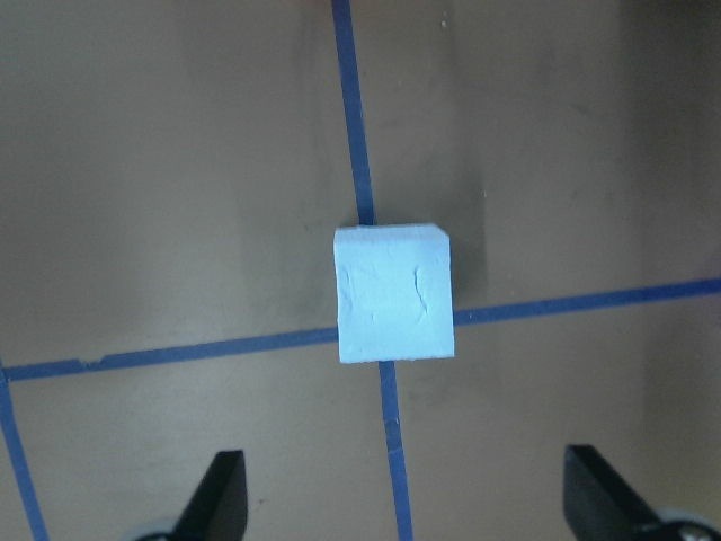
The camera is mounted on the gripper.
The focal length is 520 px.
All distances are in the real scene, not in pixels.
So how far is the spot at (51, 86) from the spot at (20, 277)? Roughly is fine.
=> 5 inches.
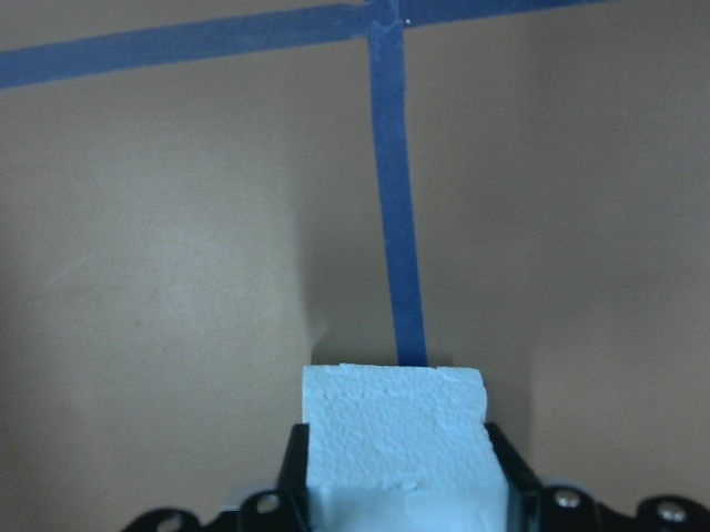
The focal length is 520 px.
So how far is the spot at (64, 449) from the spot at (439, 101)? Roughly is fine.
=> 7 inches.
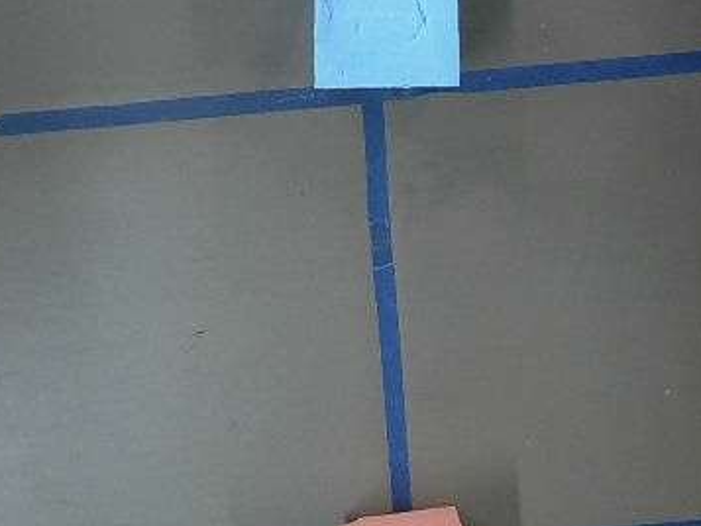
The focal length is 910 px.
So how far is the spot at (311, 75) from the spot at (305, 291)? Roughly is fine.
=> 4 inches.
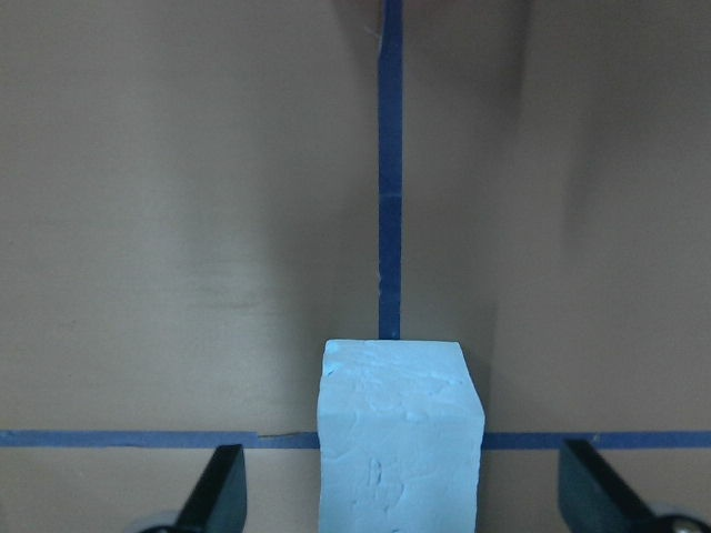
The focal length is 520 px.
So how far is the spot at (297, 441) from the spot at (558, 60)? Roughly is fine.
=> 8 inches.
